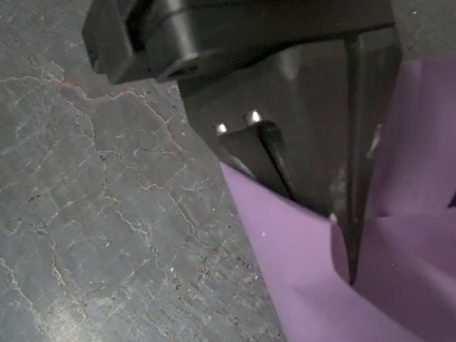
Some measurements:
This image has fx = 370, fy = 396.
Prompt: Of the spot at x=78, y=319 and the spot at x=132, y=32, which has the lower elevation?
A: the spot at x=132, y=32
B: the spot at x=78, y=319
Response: B

